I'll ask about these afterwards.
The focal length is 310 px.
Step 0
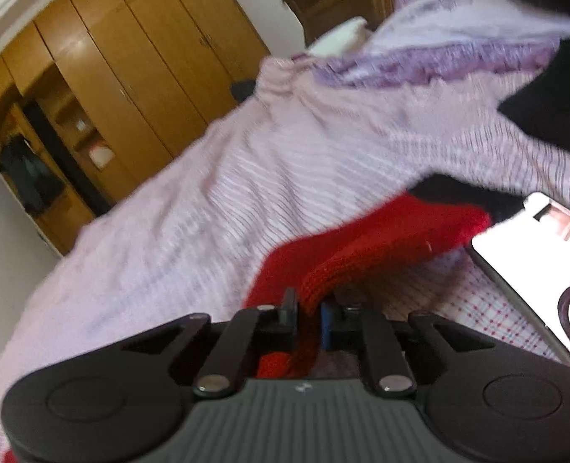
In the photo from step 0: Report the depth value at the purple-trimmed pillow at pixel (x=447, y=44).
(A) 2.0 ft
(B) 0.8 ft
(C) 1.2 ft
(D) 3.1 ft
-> C
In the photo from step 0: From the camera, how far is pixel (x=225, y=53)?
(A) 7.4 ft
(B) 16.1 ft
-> A
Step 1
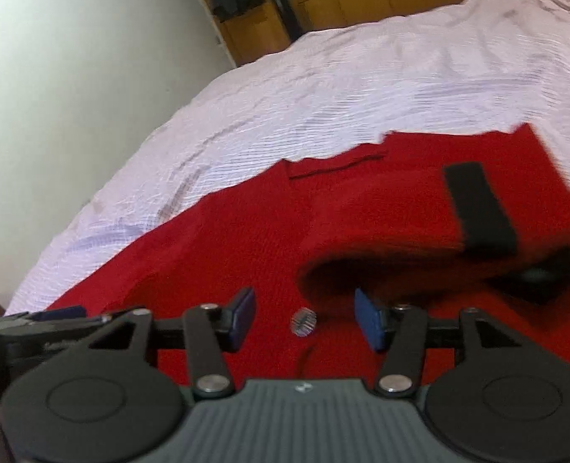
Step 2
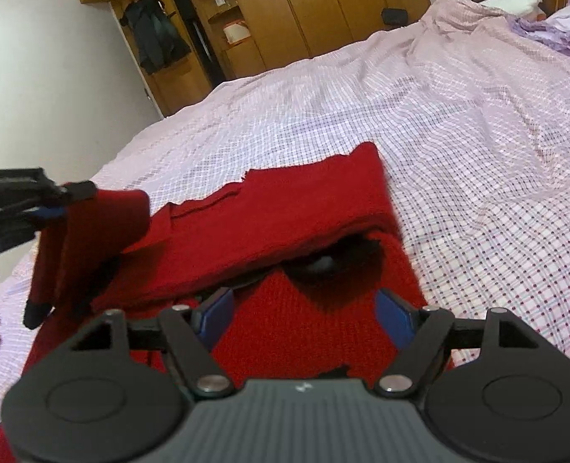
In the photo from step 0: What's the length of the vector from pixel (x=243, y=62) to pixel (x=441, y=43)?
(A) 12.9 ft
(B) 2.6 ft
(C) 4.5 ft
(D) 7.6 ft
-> D
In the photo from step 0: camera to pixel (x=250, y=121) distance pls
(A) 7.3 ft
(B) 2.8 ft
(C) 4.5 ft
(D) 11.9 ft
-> B
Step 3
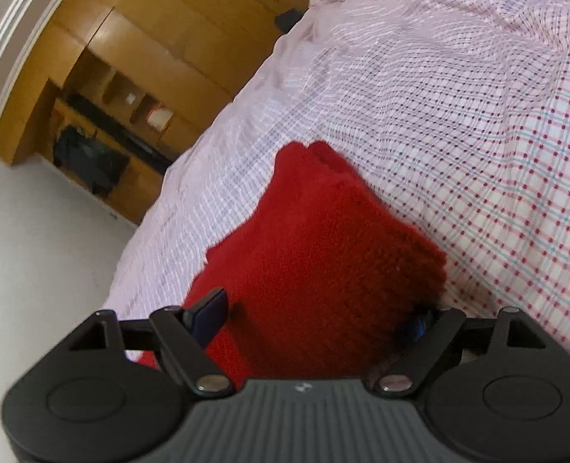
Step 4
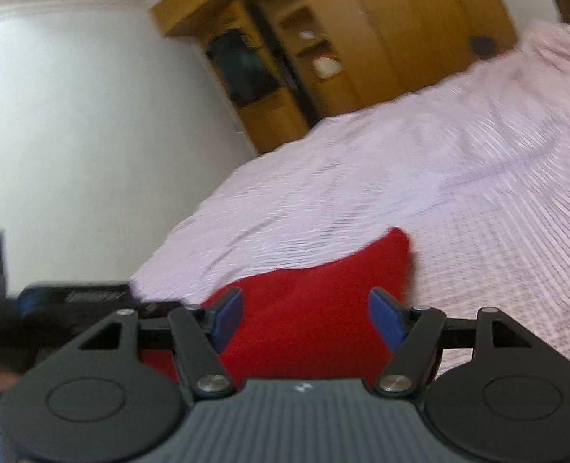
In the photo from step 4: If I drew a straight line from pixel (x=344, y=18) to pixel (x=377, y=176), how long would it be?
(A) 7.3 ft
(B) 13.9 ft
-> A
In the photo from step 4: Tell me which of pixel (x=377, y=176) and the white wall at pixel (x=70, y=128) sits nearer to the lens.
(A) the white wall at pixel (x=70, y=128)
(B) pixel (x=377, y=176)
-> B
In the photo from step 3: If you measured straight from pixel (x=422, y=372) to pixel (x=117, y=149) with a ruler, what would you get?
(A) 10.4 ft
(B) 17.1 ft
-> A
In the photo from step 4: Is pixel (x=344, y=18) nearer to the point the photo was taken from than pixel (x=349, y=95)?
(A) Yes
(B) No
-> A
